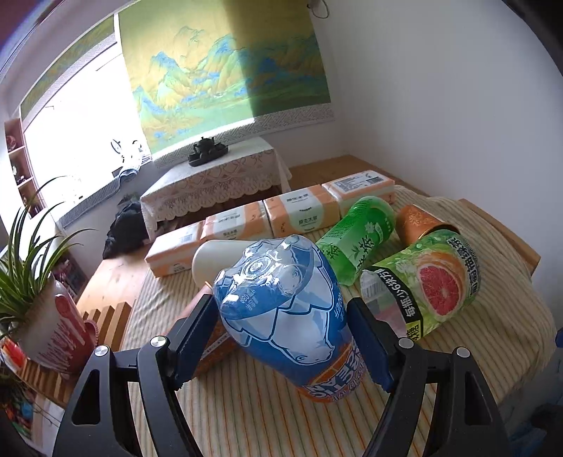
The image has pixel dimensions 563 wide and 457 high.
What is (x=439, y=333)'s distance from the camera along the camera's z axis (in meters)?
0.16

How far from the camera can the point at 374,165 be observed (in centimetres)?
140.5

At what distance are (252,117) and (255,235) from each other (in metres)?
1.43

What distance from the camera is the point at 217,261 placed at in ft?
0.76

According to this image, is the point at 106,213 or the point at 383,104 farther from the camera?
the point at 106,213

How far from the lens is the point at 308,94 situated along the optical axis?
139.3 cm

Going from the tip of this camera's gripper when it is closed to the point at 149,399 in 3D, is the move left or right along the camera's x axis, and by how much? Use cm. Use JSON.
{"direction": "left", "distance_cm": 3.9}

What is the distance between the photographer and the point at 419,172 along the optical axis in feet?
3.21

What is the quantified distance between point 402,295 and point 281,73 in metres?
1.71

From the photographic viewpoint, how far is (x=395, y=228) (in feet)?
0.90

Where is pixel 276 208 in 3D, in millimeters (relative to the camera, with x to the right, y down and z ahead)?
(-10, -50, 351)

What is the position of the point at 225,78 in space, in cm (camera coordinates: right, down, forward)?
(-41.8, -117.0, 121.2)

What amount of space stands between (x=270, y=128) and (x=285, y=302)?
5.457ft

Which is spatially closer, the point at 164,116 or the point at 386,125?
the point at 386,125

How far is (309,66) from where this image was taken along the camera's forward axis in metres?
1.26

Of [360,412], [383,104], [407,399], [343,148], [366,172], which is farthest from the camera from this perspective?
[343,148]

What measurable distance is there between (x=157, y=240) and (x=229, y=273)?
1.086 feet

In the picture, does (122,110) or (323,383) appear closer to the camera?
(323,383)

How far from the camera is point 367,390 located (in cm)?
14.4

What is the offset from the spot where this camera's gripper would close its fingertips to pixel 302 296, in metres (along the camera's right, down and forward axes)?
(0.009, -0.010, -0.041)

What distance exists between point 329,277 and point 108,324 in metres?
0.44

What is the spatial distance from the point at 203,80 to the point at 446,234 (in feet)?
5.59

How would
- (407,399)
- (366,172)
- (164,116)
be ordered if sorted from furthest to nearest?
(164,116), (366,172), (407,399)

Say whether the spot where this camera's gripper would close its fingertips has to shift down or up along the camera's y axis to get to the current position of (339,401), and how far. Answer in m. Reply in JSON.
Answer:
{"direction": "down", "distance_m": 0.104}

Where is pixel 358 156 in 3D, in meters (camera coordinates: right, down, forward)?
(0.611, -0.676, 1.598)

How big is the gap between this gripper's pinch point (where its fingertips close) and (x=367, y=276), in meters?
0.09

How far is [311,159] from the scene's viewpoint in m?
1.70
